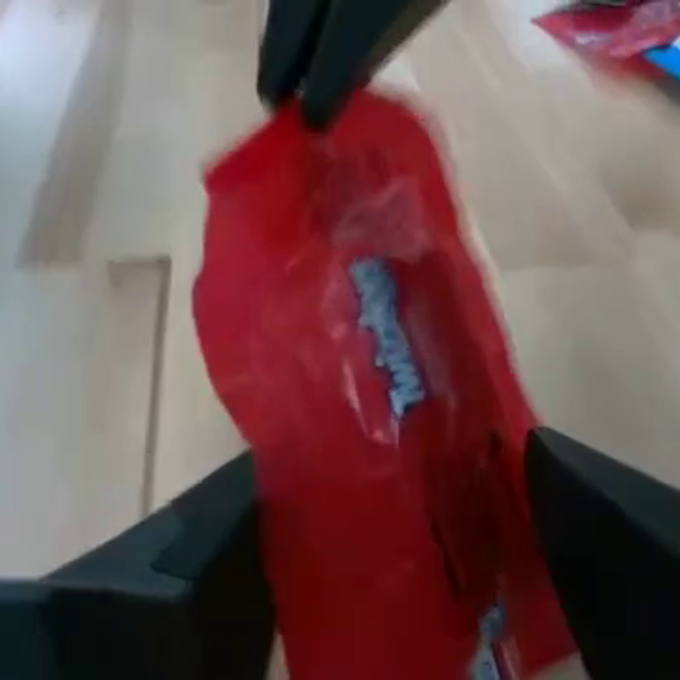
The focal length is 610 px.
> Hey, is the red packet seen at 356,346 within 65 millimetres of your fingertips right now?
yes
